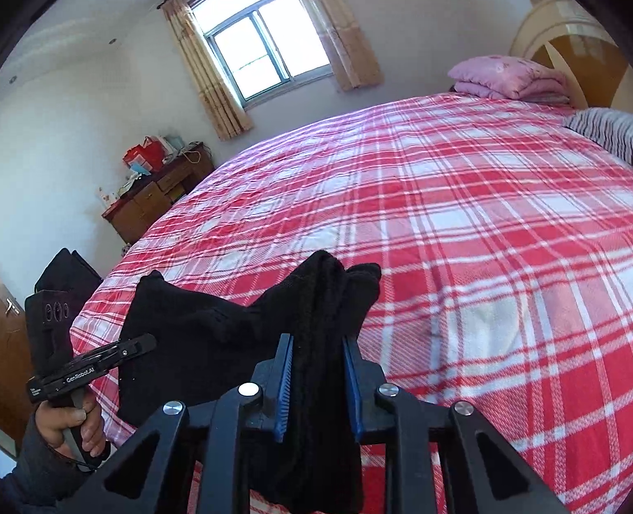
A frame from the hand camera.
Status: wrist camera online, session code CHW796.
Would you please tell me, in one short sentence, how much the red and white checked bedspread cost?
I can't tell its price from the photo.
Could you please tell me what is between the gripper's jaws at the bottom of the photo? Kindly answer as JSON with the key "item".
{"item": "black cloth"}
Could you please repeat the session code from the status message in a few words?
The session code is CHW796.
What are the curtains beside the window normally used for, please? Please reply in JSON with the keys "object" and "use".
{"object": "curtains", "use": "blocking light and giving privacy"}
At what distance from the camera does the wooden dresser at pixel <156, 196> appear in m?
Roughly 1.785 m
